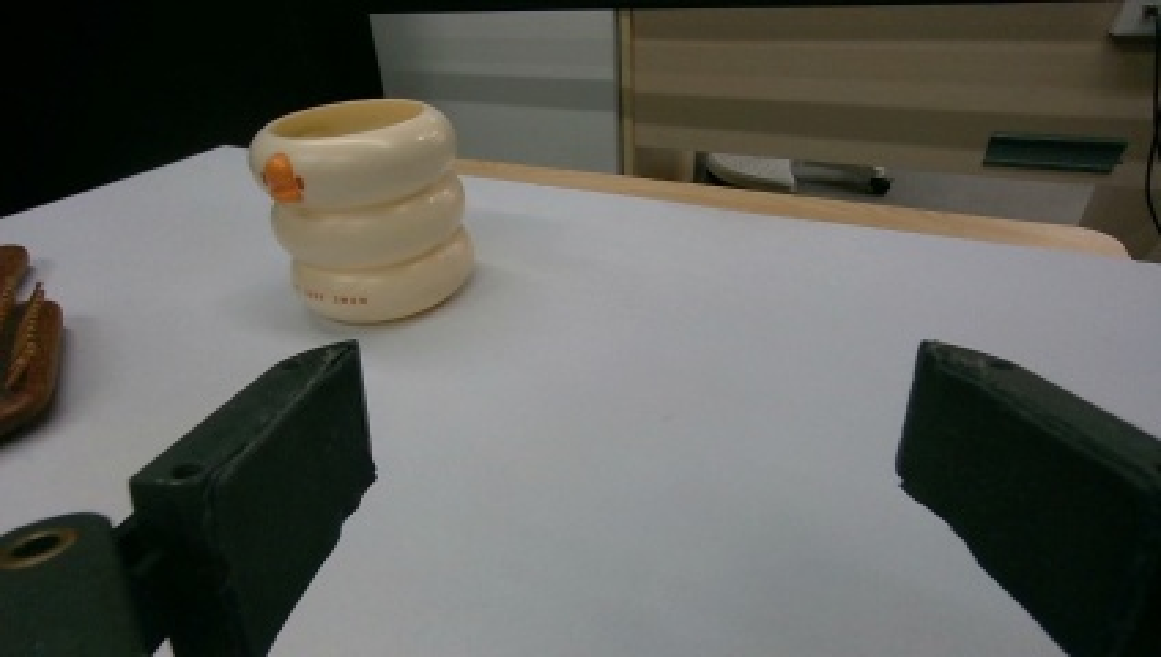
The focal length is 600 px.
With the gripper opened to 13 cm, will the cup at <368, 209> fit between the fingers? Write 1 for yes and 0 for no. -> 1
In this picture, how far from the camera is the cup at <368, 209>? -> From the viewpoint of this photo, the cup at <368, 209> is 0.288 m away.
